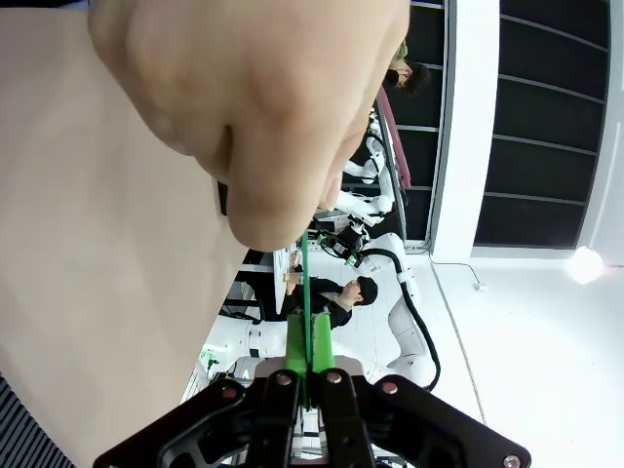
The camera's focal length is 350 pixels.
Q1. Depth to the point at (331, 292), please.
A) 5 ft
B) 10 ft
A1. B)

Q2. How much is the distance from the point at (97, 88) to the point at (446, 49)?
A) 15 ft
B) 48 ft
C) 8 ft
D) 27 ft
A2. A)

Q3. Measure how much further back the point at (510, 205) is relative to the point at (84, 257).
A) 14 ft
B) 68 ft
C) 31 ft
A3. A)

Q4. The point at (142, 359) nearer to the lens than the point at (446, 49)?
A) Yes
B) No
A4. A)

